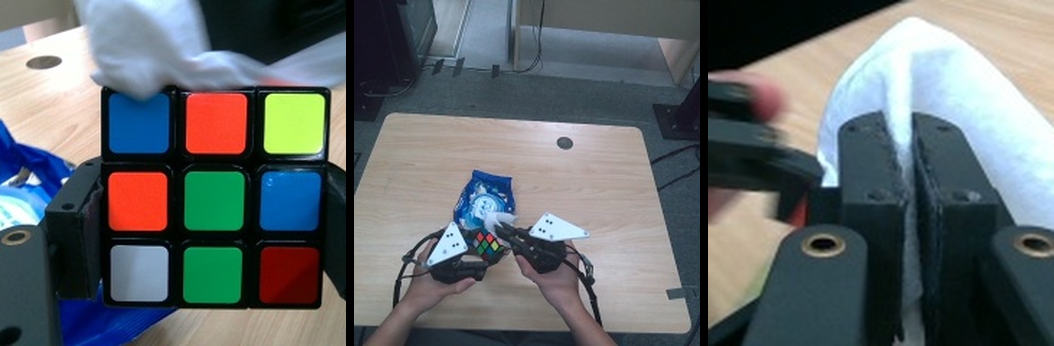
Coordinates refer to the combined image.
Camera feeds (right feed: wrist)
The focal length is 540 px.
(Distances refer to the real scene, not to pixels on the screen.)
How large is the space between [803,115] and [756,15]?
2.195 ft

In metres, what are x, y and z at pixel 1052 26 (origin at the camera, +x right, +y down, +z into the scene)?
(0.155, -0.133, 0.487)

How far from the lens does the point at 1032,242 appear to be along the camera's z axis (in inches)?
2.82

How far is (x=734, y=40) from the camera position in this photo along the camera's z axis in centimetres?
99.5

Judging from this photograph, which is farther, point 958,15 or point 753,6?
point 753,6

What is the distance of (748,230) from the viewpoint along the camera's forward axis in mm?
326

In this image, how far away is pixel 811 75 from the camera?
0.468 meters

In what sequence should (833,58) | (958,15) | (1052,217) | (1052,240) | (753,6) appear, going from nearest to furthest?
(1052,240) < (1052,217) < (833,58) < (958,15) < (753,6)

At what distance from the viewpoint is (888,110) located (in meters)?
0.103

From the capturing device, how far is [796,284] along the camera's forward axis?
2.44 inches

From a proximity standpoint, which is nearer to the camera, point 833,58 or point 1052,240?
point 1052,240

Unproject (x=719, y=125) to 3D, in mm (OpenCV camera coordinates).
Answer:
(-49, -14, 159)

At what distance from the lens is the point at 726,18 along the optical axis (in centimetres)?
96.9

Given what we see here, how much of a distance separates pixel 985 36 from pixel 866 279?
0.453 meters

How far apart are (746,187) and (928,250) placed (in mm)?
95

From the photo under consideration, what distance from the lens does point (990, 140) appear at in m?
0.111
